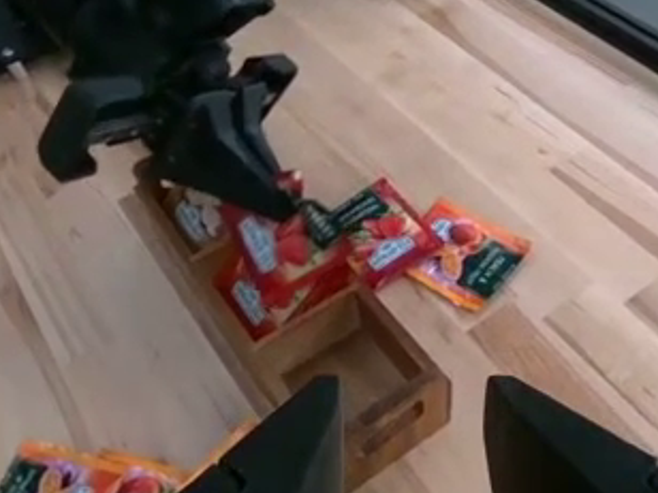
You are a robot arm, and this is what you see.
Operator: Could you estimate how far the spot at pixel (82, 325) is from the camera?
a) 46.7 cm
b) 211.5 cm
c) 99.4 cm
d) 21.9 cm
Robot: a) 46.7 cm
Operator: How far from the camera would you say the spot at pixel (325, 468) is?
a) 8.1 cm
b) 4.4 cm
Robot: a) 8.1 cm
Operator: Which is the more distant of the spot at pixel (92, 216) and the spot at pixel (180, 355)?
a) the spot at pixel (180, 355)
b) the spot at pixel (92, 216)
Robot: b) the spot at pixel (92, 216)
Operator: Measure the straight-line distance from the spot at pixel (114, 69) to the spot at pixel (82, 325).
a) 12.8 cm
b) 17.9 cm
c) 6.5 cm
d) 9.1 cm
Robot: b) 17.9 cm
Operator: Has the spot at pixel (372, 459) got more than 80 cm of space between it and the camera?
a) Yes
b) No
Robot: b) No
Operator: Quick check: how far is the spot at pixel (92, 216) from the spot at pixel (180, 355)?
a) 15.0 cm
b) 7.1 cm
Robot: a) 15.0 cm
